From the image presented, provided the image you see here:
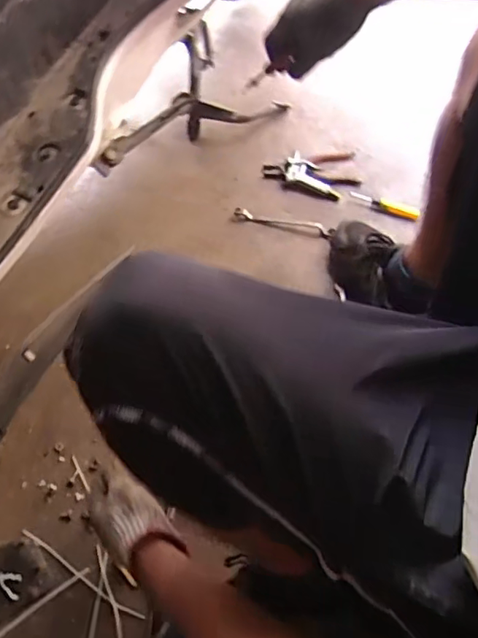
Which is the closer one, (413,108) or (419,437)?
(419,437)

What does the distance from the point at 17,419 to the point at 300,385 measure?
1.905ft

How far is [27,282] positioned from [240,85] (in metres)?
0.73

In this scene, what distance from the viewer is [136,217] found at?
40.04 inches

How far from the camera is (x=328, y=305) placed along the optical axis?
42.6cm

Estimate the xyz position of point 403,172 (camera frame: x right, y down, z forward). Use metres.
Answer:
(0.343, -0.309, 1.119)

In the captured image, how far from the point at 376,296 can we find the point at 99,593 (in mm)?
565

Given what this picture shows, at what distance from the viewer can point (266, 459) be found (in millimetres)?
355

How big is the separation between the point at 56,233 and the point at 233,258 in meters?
0.34

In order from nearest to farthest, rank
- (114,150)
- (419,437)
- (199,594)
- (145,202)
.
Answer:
(419,437)
(199,594)
(114,150)
(145,202)

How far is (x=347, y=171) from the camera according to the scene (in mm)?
1125

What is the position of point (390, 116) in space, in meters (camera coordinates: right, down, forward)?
(0.336, -0.454, 1.180)

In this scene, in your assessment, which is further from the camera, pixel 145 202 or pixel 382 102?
pixel 382 102

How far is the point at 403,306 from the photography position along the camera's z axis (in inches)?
31.44

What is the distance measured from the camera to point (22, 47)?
0.63 m

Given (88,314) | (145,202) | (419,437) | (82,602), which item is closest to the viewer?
(88,314)

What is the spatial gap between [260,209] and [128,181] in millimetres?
280

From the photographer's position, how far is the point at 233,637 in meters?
0.41

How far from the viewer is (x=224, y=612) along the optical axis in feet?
1.46

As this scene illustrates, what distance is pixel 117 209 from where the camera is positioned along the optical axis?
3.337ft

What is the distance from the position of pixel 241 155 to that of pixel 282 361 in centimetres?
84.4

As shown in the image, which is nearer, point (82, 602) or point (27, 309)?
point (82, 602)

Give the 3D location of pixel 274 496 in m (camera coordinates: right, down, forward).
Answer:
(0.023, 0.118, 0.369)
